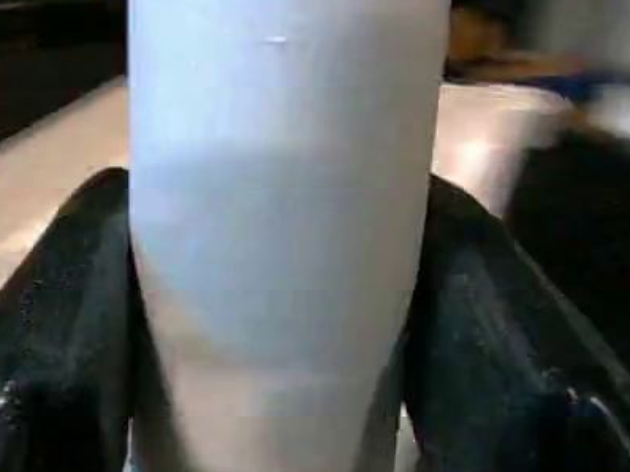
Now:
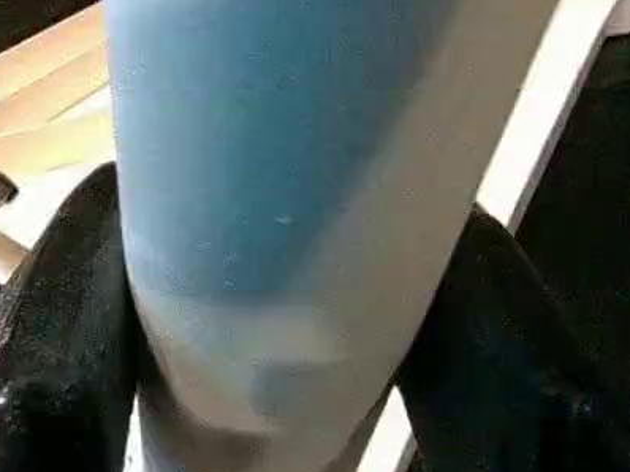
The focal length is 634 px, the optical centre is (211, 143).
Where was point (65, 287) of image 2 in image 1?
on the gripper
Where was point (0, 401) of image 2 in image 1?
on the gripper
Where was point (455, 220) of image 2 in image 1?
on the gripper
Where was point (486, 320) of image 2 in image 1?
on the gripper
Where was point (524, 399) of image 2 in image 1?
on the gripper
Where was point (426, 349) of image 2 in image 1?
on the gripper
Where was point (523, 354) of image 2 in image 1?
on the gripper
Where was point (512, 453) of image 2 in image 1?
on the gripper
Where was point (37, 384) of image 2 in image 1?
on the gripper
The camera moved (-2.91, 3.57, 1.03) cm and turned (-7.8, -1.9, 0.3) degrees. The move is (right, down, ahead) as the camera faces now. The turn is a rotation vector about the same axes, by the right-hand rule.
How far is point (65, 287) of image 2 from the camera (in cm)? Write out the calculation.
In image 1: it moves with the camera, so can't triangulate
Estimated depth ≈ 7.1 cm
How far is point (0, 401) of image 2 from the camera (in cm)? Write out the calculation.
In image 1: it moves with the camera, so can't triangulate
Estimated depth ≈ 5.8 cm
